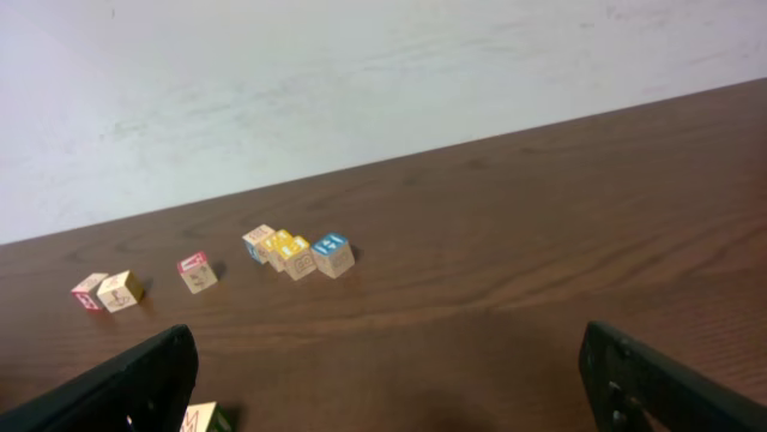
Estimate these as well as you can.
width of the numeral block at 331,250, in cm?
Answer:
4.1
How far away does the numeral block at 331,250 sit from the point where this was shot, in cm?
Answer:
38.1
